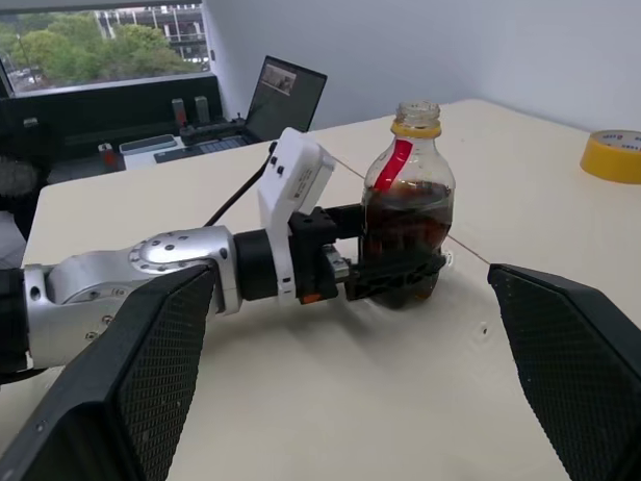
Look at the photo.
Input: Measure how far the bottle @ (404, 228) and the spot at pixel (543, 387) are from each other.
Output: Around 0.19 meters.
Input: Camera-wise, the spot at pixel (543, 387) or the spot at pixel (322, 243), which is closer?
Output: The spot at pixel (543, 387).
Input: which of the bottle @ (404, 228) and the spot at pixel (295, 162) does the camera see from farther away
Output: The bottle @ (404, 228).
